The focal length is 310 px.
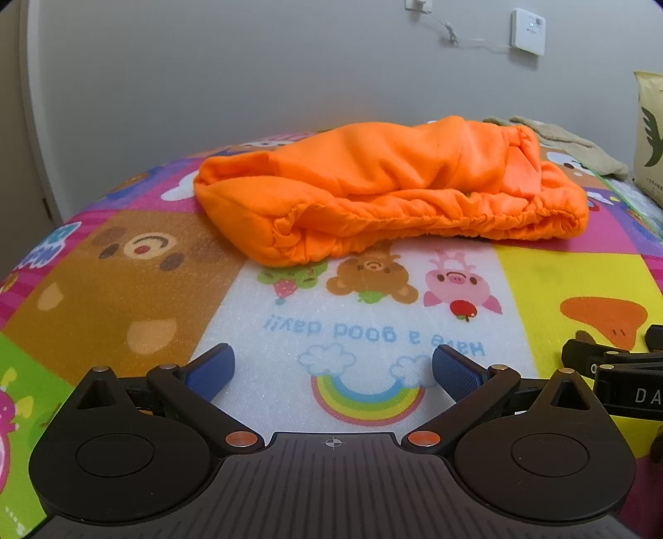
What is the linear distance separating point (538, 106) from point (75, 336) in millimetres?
1238

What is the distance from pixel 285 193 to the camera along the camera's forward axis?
0.18 m

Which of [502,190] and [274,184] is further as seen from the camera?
[502,190]

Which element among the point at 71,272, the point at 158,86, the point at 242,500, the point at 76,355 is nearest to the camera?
the point at 242,500

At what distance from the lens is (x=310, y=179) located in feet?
0.67

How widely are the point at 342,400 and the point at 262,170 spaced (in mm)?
171

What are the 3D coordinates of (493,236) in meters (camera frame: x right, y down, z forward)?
(0.126, -0.026, 0.219)

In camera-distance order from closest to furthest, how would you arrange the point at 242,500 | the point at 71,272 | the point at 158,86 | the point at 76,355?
the point at 242,500 → the point at 76,355 → the point at 71,272 → the point at 158,86

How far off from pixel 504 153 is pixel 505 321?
0.15 metres

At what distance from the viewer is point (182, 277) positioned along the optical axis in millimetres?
195

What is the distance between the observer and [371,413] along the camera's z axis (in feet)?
0.41

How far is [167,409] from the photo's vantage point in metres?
0.07

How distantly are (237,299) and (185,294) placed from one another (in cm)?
3.6

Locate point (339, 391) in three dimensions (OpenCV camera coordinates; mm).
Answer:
(4, 55, 133)

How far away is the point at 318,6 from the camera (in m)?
0.65

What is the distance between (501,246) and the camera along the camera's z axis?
22.6cm

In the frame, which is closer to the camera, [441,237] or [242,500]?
[242,500]

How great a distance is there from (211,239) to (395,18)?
875mm

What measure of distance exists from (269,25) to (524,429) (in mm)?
998

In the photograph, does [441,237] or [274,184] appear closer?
[274,184]

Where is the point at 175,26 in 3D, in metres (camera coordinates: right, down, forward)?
(-0.476, -0.742, 0.643)

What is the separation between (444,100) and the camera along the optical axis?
82.2 centimetres

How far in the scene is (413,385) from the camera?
5.30 inches
